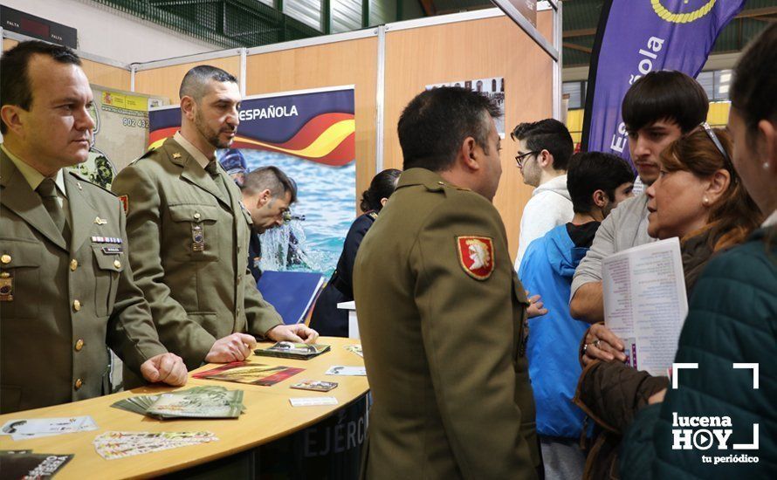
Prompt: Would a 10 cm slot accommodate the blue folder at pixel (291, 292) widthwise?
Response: nope

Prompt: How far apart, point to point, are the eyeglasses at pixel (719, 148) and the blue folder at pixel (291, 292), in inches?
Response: 88.7 in

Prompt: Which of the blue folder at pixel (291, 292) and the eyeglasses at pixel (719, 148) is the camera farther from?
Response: the blue folder

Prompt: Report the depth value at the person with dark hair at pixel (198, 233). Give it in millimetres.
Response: 2393 mm

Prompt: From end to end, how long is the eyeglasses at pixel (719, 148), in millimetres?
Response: 125 mm

